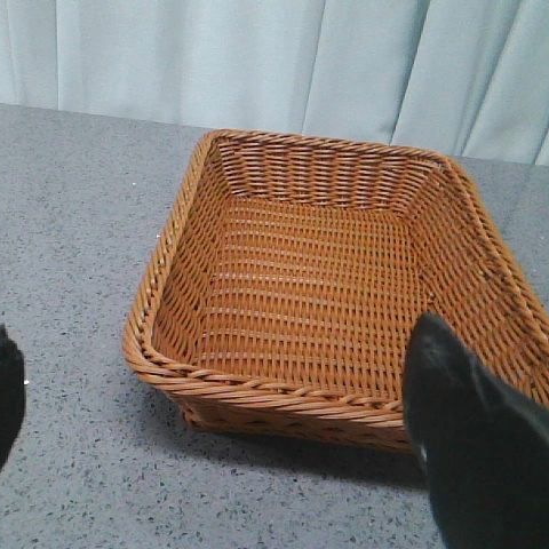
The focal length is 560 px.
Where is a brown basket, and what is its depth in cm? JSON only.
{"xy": [301, 257], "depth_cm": 47.0}
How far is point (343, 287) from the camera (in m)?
0.438
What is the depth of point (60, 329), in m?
0.384
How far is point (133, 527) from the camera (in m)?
0.273
